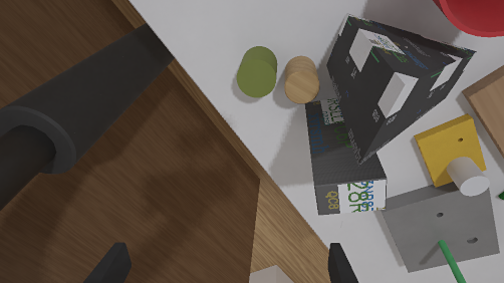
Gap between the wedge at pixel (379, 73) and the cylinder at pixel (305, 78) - 0.010 m
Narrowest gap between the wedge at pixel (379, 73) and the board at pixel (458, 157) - 0.026 m
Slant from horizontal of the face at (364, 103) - 90 degrees
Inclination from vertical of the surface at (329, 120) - 0 degrees
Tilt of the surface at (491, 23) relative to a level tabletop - 81 degrees
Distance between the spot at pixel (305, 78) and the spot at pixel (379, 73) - 0.094 m
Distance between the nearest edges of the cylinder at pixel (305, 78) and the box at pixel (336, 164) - 0.018 m
